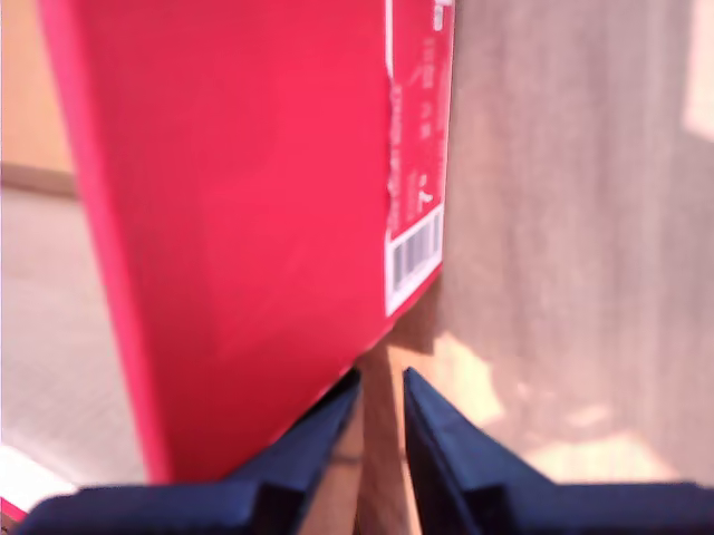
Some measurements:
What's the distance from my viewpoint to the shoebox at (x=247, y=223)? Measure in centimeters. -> Around 7.8 centimeters
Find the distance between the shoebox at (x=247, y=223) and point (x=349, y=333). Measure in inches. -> Around 1.6 inches
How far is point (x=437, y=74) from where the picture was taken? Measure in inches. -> Around 5.0 inches
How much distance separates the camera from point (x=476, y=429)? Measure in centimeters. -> Around 9.6 centimeters
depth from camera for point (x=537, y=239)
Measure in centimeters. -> Around 15.4 centimeters
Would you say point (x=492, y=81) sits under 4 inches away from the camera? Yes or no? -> No
